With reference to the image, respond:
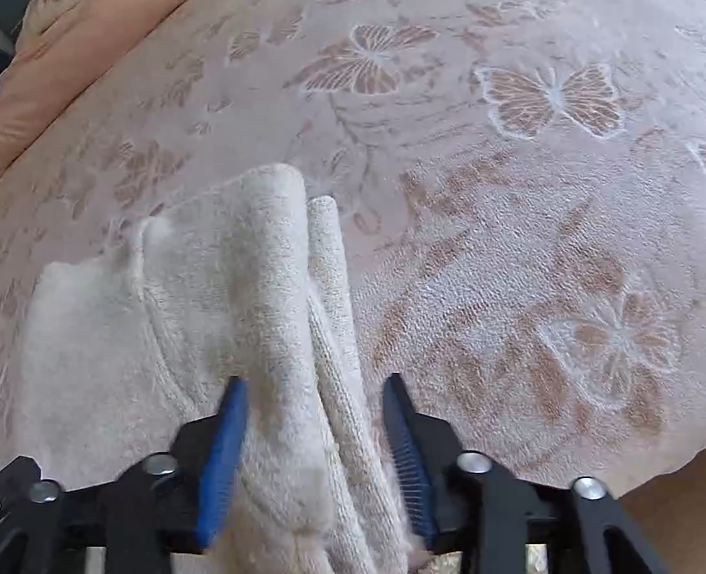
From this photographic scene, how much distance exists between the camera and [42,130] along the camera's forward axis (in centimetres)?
77.9

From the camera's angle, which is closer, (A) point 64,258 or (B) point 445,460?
(B) point 445,460

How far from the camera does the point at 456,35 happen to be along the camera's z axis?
0.985 ft

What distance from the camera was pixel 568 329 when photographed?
17.2 cm

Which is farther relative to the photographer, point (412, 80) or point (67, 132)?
point (67, 132)

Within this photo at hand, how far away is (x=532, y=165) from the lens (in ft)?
0.710

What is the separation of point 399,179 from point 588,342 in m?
0.149

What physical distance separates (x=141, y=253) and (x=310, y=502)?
0.574ft

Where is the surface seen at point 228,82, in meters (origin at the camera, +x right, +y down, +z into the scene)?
(-0.140, -0.239, 0.409)

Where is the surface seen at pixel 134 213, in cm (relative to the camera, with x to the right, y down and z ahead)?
(-22.1, -7.6, 36.2)

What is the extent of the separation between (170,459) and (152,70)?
2.347ft

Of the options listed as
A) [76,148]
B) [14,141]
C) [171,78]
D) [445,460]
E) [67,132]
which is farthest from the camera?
[14,141]

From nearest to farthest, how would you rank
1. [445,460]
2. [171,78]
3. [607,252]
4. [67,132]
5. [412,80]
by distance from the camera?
[445,460] < [607,252] < [412,80] < [171,78] < [67,132]

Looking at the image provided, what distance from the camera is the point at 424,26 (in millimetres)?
323

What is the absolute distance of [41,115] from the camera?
0.749 metres

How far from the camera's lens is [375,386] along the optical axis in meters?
0.197

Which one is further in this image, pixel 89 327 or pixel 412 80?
pixel 412 80

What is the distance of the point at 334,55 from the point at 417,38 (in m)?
0.084

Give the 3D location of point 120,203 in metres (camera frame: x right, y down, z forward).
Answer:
(-0.255, -0.094, 0.385)

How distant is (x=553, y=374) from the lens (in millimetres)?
166

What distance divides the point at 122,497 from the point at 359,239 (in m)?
0.199

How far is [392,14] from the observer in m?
0.354

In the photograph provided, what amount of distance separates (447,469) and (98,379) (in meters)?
0.197
